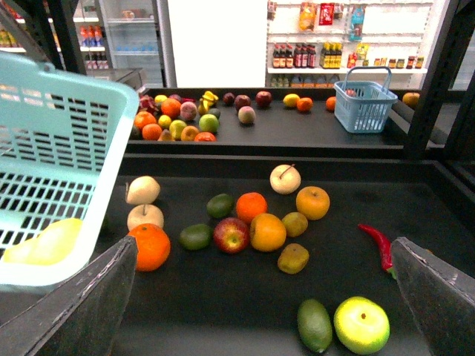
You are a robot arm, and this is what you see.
Compared with the pale apple at (286, 179), is the blue basket at (361, 111) further right or left in the photo?
a: right
b: left
Answer:
a
If a person carried the blue basket at (361, 111) to the red chili at (378, 236), would they be moving it farther from the camera or closer to the camera?
a: closer
b: farther
Answer:
a
With respect to the red chili at (378, 236), is the pale apple at (286, 179) on the right or the left as seen in the photo?
a: left
b: right
Answer:
a
is the pale apple at (286, 179) down or up from the green oval fruit at (314, 322) in the photo? select one
a: down
b: up
Answer:
b
